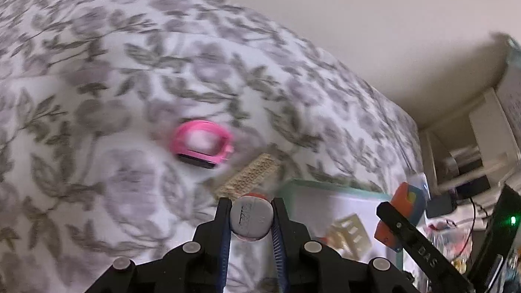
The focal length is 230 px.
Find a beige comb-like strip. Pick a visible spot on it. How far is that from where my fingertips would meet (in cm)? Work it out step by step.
Where the fingertips would meet: pixel (247, 205), depth ≈ 13.1 cm
Beige comb-like strip: pixel (249, 175), depth ≈ 23.9 cm
Ahead = object depth - fingertip depth = 23.9 - 13.1 = 10.8 cm
Right of the fingertips ≈ 0.2 cm
Down from the fingertips ≈ -0.4 cm
Distance = √(ahead² + right² + down²) = √(10.8² + 0.2² + (-0.4)²) = 10.8 cm
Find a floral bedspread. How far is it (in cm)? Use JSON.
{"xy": [64, 114], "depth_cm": 18.8}
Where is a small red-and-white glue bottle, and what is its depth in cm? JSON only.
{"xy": [252, 220], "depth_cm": 10.4}
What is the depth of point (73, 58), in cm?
21.2
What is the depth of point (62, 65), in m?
0.20
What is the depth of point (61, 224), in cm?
15.1
